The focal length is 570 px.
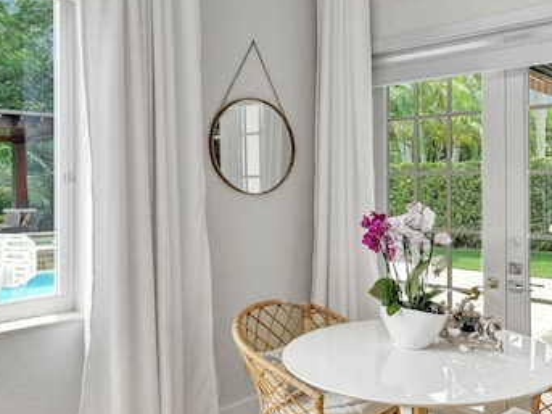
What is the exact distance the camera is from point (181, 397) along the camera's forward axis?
2.57 m

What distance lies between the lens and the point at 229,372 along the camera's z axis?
2984mm

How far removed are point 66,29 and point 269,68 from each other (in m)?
1.04

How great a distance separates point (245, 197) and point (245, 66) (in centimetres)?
68

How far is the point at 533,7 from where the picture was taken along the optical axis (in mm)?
2453

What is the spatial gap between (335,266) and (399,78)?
1091 millimetres

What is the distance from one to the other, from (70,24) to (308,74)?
132 centimetres

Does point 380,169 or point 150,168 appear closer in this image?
point 150,168

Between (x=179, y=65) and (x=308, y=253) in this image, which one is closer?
(x=179, y=65)

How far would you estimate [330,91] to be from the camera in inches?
125

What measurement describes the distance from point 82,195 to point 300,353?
1.14 meters

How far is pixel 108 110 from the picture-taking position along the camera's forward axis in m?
2.35

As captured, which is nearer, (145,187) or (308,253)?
(145,187)

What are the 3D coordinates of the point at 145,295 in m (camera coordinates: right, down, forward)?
(-0.52, 0.36, 2.43)

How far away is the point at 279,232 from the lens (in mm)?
3189

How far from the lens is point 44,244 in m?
2.46

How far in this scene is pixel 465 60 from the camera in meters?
2.74

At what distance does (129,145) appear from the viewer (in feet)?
7.96

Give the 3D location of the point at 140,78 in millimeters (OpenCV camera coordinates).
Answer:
(-546, -531, 2427)

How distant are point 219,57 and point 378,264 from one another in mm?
1395

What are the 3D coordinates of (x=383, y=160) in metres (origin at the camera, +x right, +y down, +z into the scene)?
(0.62, -0.27, 3.23)
